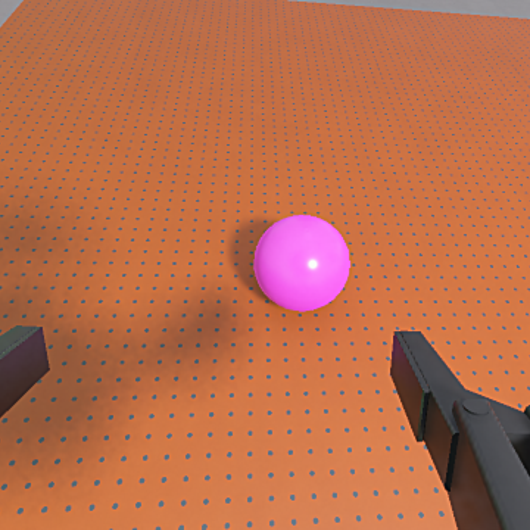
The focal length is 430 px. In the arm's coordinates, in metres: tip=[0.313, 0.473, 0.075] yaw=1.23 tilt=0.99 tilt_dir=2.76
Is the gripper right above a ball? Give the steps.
Ball: at (301, 262)
Where the gripper would land if it went straight down: (231, 462)
Error right in the picture ≈ 0.029 m
Error up in the picture ≈ 0.088 m
Picture right, in the arm's axes = (cos(yaw), sin(yaw)) = (cos(1.23), sin(1.23)) = (0.334, 0.942)
Picture up, in the arm's axes = (-sin(yaw), cos(yaw)) = (-0.942, 0.334)
Move = error right · picture right + error up · picture up = 0.029 · (0.334, 0.942) + 0.088 · (-0.942, 0.334) = (-0.073, 0.057) m
Target = tip + move = (0.313, 0.473) + (-0.073, 0.057) = (0.240, 0.530) m
Distance to move = √((-0.073)² + 0.057²) = 0.093 m
Lined up (within 0.02 m)? 0.093 ≥ 0.02, so no
